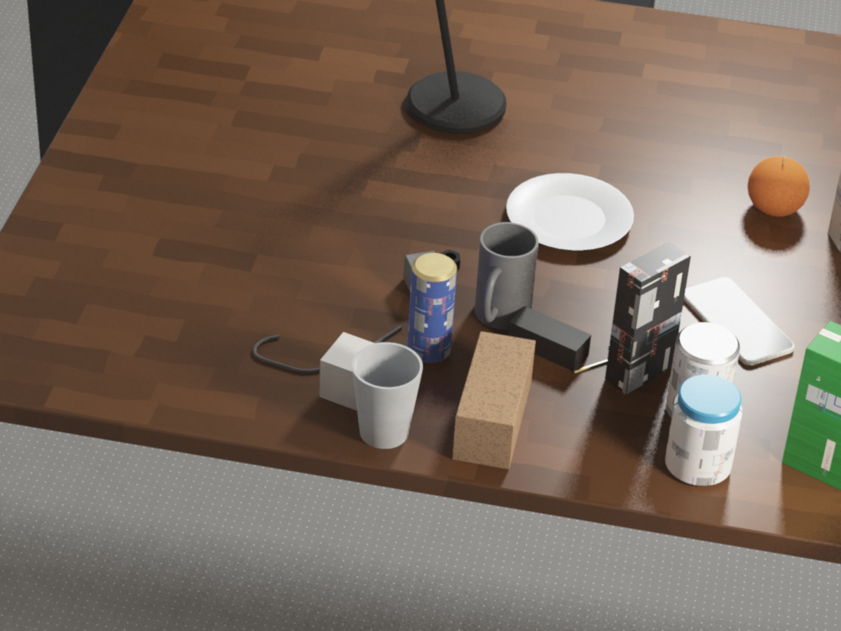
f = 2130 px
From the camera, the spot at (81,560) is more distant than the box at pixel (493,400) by 1.1 m.
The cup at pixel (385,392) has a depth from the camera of 2.4 m.
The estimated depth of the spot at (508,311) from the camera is 2.6 m.
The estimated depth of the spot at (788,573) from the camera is 3.6 m.
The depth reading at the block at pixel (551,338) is 2.6 m.
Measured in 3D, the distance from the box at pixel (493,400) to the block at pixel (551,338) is 0.2 m.
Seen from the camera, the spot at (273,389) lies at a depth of 2.5 m.
